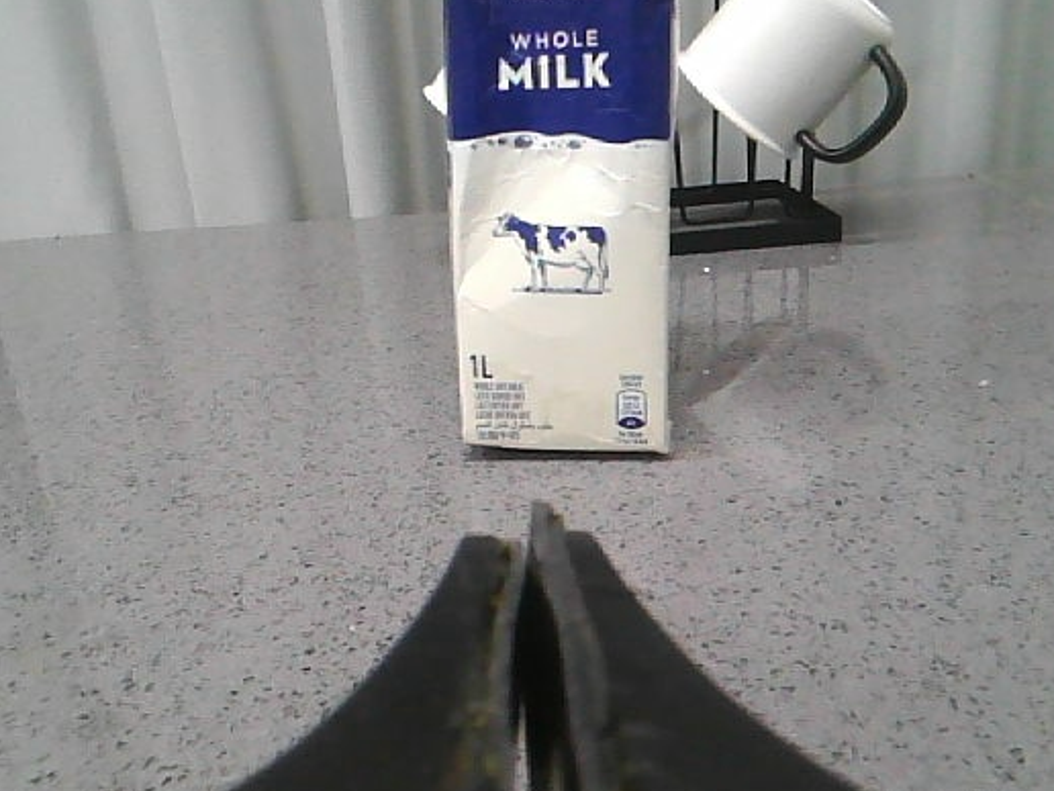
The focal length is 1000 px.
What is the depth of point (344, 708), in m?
0.077
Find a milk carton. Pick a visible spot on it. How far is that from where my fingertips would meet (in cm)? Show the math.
Where the fingertips would meet: pixel (518, 658), depth ≈ 11.6 cm
Milk carton: pixel (558, 9), depth ≈ 30.8 cm
Forward = object depth − fingertip depth = 30.8 − 11.6 = 19.2 cm
Right of the fingertips ≈ 1.2 cm
Down from the fingertips ≈ -14.4 cm
Total distance = √(forward² + right² + down²) = √(19.2² + 1.2² + (-14.4)²) = 24.0 cm
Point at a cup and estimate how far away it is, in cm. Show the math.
Pixel: (795, 35)
Edge pixels: (726, 0), (888, 131)
Span in the image = √((888 − 726)² + (131 − 0)²) = 208 px
Real span ≈ 11.4 cm
Distance = focal length × real span / span in the image = 1000 × 11.4 / 208 = 54.8 cm
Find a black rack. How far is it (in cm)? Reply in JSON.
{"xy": [750, 213], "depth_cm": 64.7}
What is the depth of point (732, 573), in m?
0.288
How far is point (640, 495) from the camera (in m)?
0.333
